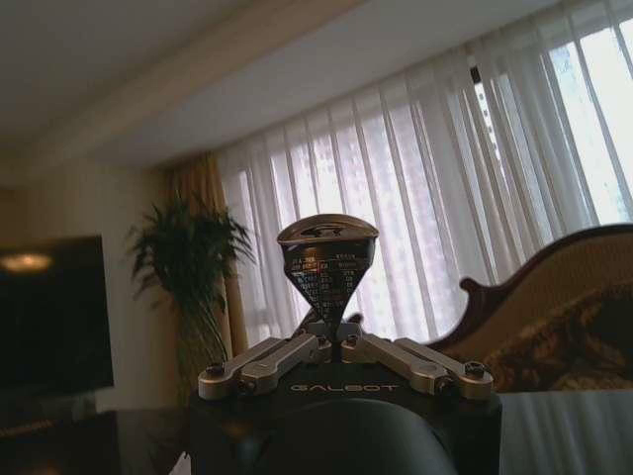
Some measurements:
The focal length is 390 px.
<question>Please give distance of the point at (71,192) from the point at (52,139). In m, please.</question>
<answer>It's about 0.44 m.</answer>
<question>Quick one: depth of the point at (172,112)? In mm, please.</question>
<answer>2321 mm, roughly.</answer>
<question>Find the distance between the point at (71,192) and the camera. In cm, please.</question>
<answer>The point at (71,192) sits about 265 cm away.</answer>
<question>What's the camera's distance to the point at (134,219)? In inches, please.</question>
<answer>About 115 in from the camera.</answer>
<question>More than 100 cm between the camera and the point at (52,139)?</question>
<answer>yes</answer>
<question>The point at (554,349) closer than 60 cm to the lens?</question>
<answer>no</answer>
